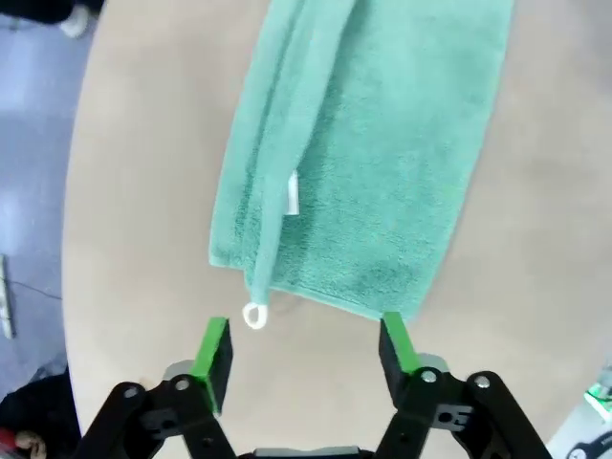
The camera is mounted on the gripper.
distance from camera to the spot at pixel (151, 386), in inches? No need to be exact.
It's roughly 12 inches from the lens.
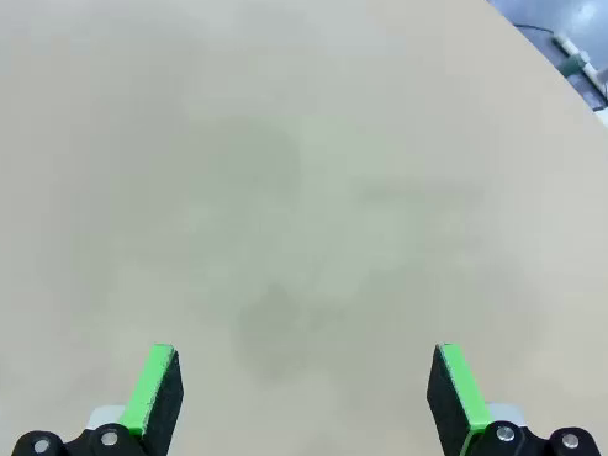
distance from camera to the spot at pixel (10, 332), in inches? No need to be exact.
It's roughly 9 inches from the lens.
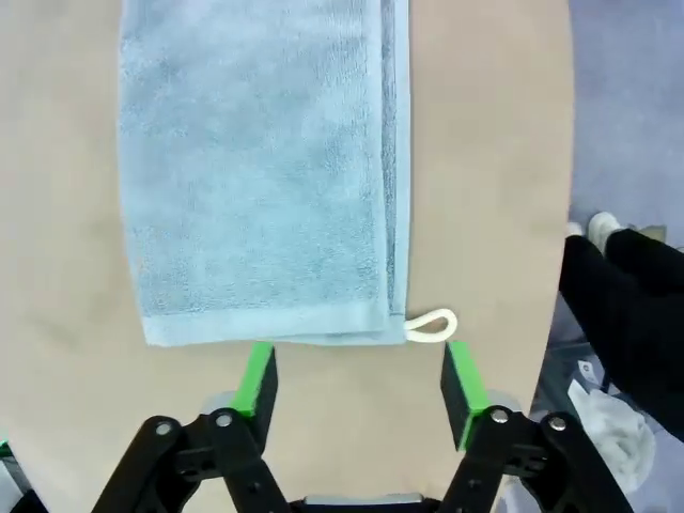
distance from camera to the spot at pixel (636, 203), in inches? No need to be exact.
It's roughly 40 inches from the lens.
